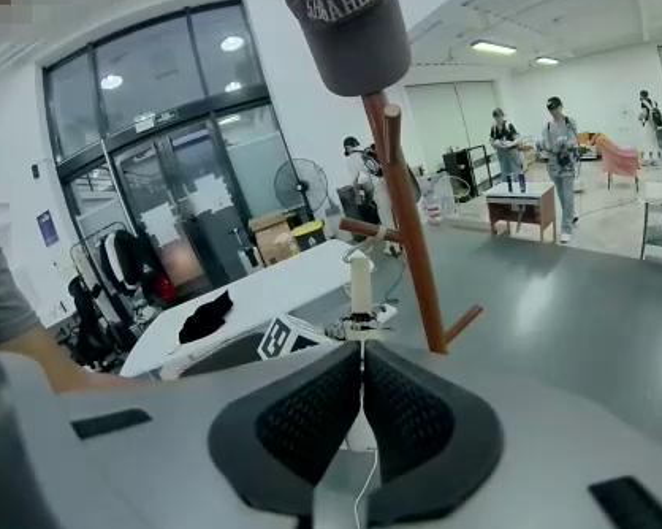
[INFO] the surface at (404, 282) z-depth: 2.05 m
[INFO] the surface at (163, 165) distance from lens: 2.90 m
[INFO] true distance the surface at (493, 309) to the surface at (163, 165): 4.12 m
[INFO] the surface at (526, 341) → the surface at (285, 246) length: 2.60 m
